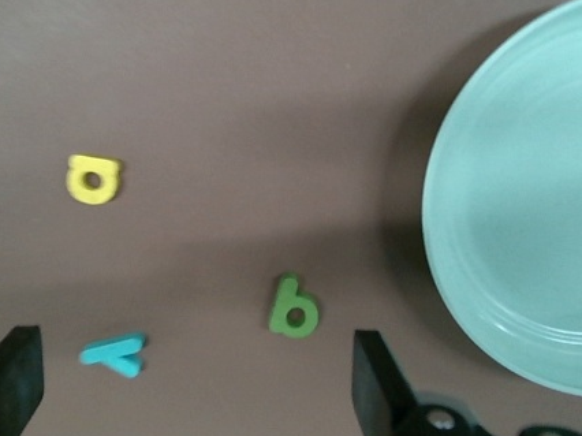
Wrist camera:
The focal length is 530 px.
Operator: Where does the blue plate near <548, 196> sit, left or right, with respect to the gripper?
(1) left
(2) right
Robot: 2
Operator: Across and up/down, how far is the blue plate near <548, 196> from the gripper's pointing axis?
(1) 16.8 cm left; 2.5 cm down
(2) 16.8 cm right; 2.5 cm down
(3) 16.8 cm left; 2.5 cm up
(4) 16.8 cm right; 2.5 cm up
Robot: 4
